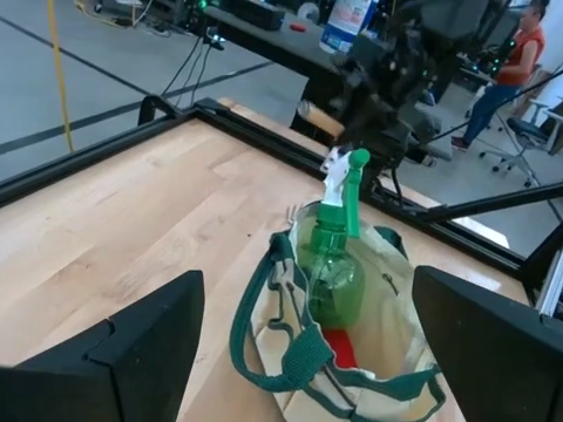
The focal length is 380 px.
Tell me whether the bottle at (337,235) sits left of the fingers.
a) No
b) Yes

a) No

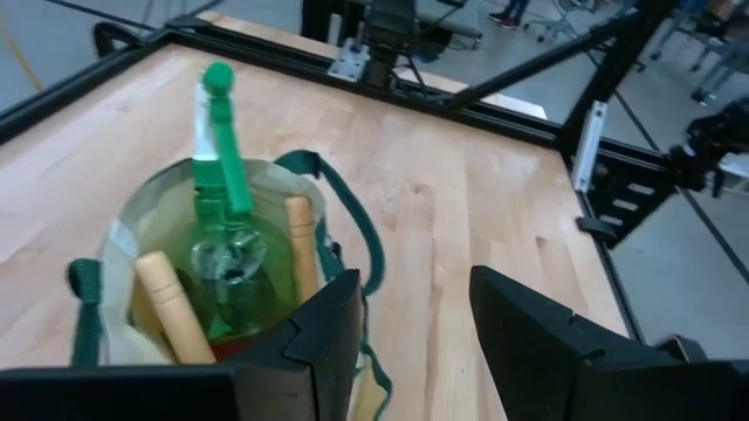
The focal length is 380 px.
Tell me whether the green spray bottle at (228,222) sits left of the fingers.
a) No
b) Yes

b) Yes

